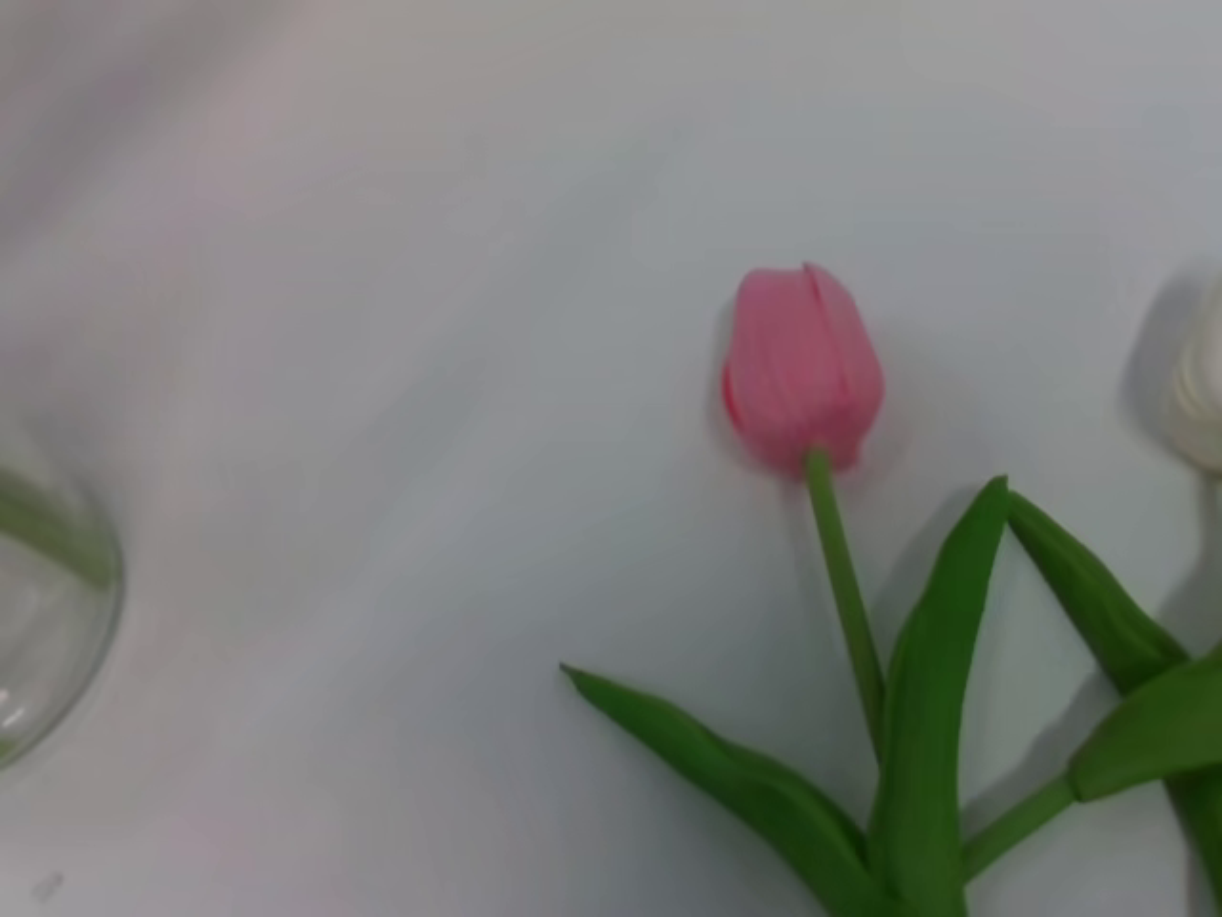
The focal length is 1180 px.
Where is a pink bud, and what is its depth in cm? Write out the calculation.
Position in the image: (802, 365)
Opposite edges: (720, 387), (875, 353)
Apparent size = √((875 - 720)² + (387 - 353)²) = 159 px
True size ≈ 3.2 cm
Distance from the camera = focal length × true size / apparent size = 1180 × 3.2 / 159 = 23.7 cm
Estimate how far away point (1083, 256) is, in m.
0.280
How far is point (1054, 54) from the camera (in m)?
0.307
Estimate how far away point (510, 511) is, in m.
0.263
